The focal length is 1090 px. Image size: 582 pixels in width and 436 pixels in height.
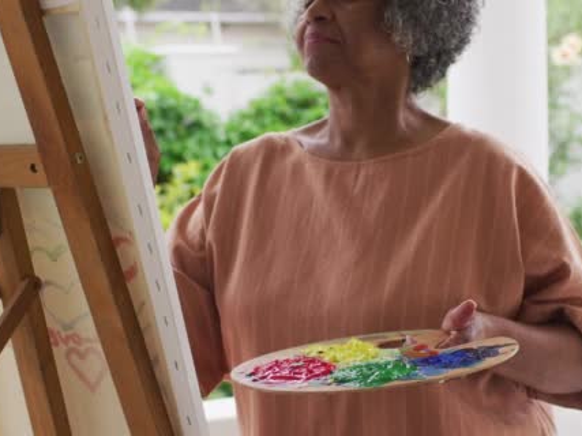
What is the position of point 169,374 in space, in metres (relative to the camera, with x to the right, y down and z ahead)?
(-0.15, 0.19, 1.35)

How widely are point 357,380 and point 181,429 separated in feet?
0.85

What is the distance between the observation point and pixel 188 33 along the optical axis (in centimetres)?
600

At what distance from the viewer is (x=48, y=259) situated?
1.47 metres

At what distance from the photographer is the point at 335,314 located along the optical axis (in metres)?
1.78

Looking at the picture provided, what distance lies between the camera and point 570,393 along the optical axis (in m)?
1.81

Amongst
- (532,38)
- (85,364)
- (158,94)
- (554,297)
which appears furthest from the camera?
(158,94)

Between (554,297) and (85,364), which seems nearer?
(85,364)

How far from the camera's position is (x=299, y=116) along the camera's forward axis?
533 cm

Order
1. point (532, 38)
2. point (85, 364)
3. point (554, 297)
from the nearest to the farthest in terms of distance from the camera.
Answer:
1. point (85, 364)
2. point (554, 297)
3. point (532, 38)

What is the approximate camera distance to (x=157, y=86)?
200 inches

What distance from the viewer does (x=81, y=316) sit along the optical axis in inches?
57.6

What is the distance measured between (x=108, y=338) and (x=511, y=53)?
2023 millimetres

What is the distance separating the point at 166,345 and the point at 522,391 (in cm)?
73

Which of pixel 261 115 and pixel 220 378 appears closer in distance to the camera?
pixel 220 378

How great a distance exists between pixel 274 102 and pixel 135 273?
3985mm

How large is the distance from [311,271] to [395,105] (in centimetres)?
33

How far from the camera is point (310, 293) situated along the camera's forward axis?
1.81 m

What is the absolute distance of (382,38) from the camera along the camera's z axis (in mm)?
1850

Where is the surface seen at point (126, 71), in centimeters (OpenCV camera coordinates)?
(-19, -17, 128)

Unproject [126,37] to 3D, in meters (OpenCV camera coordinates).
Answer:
(-0.88, -0.96, 5.86)

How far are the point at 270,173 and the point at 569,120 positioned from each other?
328 centimetres

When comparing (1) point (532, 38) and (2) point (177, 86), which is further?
(2) point (177, 86)
